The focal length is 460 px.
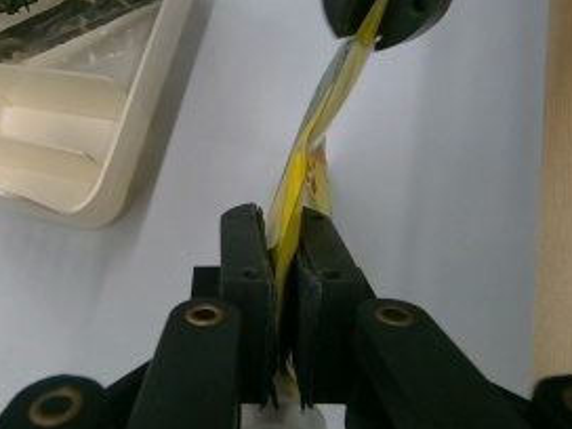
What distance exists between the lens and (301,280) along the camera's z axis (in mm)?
88

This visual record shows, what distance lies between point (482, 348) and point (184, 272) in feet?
0.570

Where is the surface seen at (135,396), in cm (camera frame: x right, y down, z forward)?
(-2.2, 2.7, 6.5)

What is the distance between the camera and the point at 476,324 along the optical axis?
0.264 meters

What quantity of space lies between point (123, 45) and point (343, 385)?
0.330 m

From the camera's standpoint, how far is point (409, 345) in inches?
2.69

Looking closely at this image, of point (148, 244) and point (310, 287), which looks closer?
point (310, 287)

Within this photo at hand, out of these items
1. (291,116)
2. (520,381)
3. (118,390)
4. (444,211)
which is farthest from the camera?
(291,116)

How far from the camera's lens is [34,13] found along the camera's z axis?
0.266 meters

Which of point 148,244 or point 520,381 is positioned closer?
point 520,381

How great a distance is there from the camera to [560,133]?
300 millimetres

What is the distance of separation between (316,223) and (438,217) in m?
0.193

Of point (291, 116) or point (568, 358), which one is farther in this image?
point (291, 116)

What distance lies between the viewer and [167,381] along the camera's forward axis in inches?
2.25

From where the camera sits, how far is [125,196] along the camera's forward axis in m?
0.292

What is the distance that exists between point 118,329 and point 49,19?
0.204 meters

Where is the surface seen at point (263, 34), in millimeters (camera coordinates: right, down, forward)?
(-17, -131, 335)

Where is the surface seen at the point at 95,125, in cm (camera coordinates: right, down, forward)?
(-13.8, -6.5, 31.5)

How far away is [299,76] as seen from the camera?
1.053 feet

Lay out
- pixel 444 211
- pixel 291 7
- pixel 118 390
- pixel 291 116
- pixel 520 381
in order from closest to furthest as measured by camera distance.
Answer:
pixel 118 390 → pixel 520 381 → pixel 444 211 → pixel 291 116 → pixel 291 7

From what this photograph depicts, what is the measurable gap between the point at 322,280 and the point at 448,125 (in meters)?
0.249

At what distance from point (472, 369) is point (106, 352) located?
255 millimetres

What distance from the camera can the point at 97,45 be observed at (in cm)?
33.8
